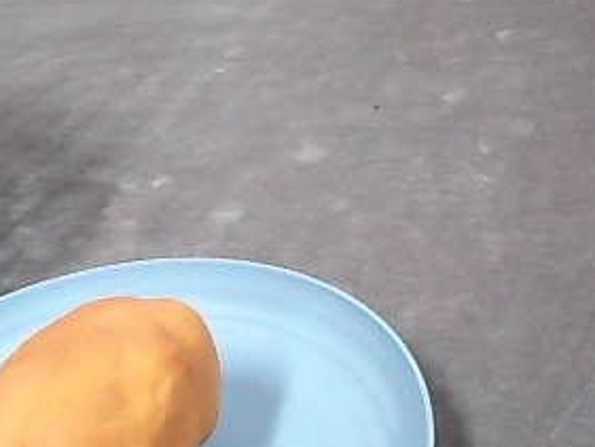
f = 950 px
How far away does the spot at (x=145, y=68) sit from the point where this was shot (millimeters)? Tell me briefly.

The z-distance from the camera to the spot at (x=145, y=68) is 606 mm.

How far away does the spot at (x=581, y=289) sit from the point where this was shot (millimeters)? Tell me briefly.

The z-distance from the camera to the spot at (x=581, y=289) is 349 mm.

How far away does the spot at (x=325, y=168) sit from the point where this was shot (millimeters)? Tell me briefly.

The z-distance from the camera to the spot at (x=325, y=168) is 459 mm.

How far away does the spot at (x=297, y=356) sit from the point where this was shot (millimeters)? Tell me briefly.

The z-distance from the camera to the spot at (x=297, y=356) is 330 mm.

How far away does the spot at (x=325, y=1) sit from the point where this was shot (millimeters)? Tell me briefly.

The z-distance from the camera to the spot at (x=325, y=1) is 665 mm.

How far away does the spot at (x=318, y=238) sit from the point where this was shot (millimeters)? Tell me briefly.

The z-distance from the camera to the spot at (x=318, y=238) is 407 mm.

